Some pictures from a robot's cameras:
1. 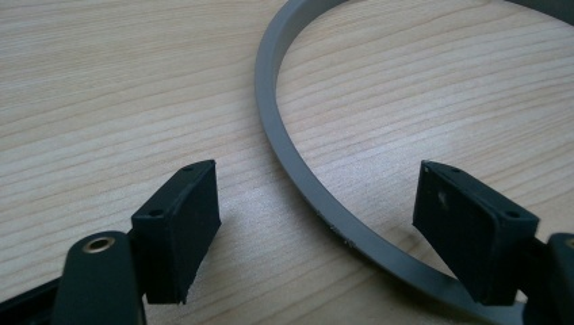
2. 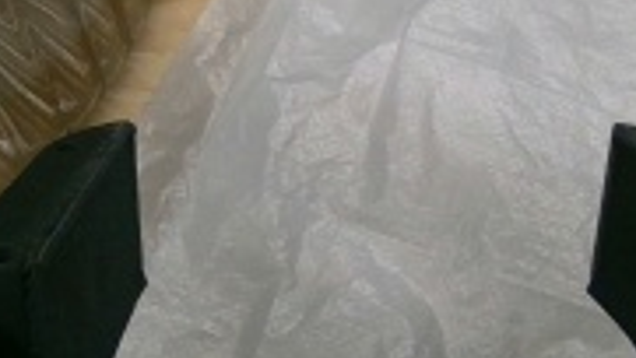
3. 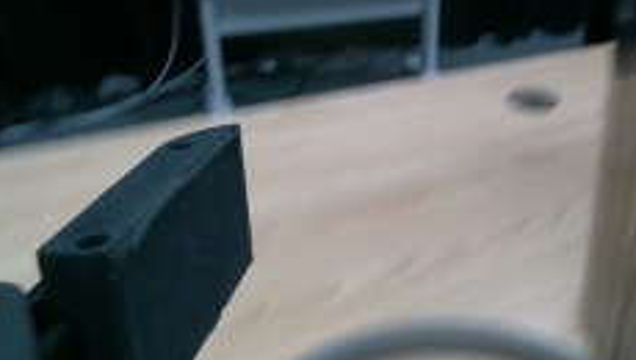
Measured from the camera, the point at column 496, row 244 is 36.9 cm away.
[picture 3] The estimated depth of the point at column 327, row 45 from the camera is 222.4 cm.
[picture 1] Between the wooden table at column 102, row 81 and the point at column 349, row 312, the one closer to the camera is the point at column 349, row 312.
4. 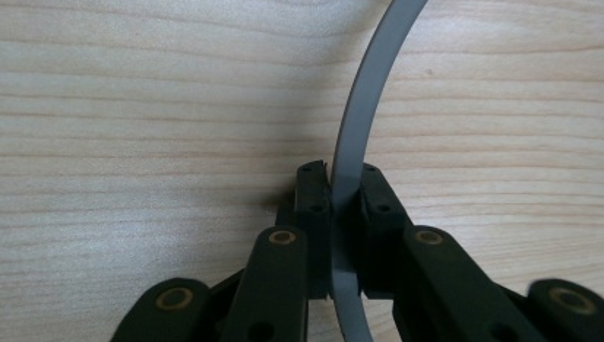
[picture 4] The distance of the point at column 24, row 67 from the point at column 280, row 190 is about 8.0 cm.
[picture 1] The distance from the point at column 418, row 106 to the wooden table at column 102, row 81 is 15.6 cm.
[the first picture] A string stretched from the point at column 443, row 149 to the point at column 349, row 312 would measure 7.8 cm.
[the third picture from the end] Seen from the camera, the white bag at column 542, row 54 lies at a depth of 15.3 cm.
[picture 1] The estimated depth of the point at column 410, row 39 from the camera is 16.5 cm.
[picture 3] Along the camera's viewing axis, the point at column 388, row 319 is 32.6 cm out.
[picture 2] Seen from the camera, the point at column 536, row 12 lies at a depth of 15.8 cm.
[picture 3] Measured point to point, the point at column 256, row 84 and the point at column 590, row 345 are 183.5 cm apart.
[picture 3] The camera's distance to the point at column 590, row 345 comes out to 30.0 cm.
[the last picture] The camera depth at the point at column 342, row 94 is 10.9 cm.
